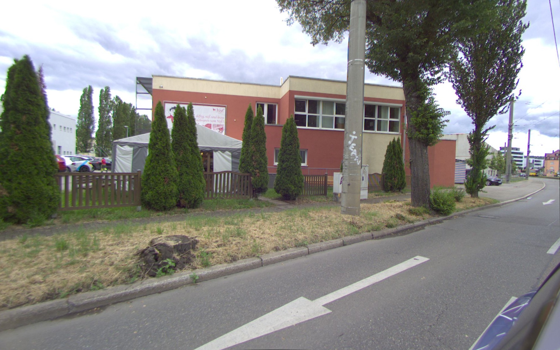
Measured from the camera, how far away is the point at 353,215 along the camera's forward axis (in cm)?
789

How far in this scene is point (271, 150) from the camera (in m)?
18.5

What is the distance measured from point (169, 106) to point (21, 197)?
1427cm

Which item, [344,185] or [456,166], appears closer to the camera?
[344,185]

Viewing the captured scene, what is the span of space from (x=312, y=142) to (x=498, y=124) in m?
9.91

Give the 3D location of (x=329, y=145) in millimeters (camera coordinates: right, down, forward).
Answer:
(3559, -1683, 19316)

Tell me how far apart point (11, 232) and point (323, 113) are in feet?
55.0

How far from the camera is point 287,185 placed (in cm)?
1141

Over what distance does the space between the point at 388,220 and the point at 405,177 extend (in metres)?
10.6

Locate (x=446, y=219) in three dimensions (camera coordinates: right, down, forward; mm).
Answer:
(5716, 1537, 9688)

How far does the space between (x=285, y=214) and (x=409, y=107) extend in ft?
19.5

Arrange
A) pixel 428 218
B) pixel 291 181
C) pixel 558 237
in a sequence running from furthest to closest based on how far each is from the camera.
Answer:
pixel 291 181
pixel 428 218
pixel 558 237

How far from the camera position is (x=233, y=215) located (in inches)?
291

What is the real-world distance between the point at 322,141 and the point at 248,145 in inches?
369

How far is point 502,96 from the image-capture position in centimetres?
1374

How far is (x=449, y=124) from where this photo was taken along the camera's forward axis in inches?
383

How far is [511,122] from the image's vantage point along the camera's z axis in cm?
3862

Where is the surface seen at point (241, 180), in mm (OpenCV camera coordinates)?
(-1240, 303, 10480)

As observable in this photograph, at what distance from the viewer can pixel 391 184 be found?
1659cm

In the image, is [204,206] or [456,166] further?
[456,166]

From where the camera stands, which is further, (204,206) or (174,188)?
(204,206)

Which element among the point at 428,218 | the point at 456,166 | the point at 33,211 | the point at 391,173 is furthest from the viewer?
the point at 456,166

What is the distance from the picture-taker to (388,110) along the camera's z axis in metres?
20.6
